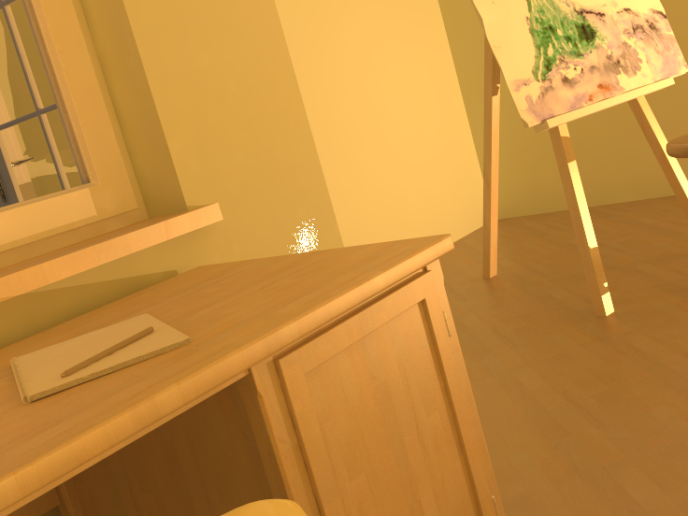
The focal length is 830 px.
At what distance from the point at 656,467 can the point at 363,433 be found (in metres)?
0.97

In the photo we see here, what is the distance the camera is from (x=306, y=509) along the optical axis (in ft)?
3.68

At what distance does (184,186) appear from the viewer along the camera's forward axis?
187cm

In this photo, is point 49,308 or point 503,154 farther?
point 503,154

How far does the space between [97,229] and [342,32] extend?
2.91 meters

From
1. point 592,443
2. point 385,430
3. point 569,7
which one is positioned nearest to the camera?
point 385,430

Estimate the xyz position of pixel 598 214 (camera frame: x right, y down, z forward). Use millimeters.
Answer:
(1470, -250, 4699)

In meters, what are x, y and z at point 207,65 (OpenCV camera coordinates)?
(-0.32, -0.45, 1.94)

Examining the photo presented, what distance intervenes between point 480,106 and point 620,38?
2037 millimetres

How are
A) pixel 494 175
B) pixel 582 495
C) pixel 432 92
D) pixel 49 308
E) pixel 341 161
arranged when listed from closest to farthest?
pixel 49 308
pixel 582 495
pixel 494 175
pixel 341 161
pixel 432 92

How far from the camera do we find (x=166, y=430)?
50.1 inches

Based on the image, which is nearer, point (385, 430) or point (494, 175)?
point (385, 430)

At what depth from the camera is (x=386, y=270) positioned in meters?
1.25

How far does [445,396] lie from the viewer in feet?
4.50

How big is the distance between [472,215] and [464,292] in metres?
1.49

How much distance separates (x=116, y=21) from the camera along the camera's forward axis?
1.82 metres

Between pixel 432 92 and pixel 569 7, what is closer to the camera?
pixel 569 7

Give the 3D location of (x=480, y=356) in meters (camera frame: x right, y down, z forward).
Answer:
(0.48, 0.35, 2.94)

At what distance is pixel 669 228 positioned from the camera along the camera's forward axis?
3.93 m

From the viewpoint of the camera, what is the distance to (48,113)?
1811mm

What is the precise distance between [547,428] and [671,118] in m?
2.89

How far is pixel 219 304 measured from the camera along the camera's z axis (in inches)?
52.9

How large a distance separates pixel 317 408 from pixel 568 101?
218 centimetres
